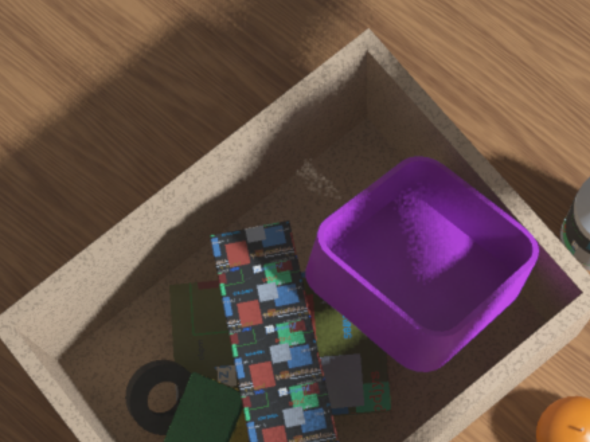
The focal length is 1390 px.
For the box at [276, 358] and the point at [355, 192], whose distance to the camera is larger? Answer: The point at [355, 192].
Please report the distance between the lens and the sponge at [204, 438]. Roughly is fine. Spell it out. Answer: Four feet.
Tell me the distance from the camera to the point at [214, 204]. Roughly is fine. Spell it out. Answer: Four feet.
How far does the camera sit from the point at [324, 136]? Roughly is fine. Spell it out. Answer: Four feet.
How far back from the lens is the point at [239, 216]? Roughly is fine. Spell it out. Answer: Four feet.
